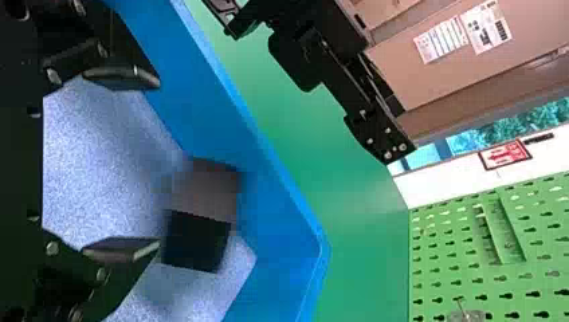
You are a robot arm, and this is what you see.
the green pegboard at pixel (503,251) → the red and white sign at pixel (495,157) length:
62 cm
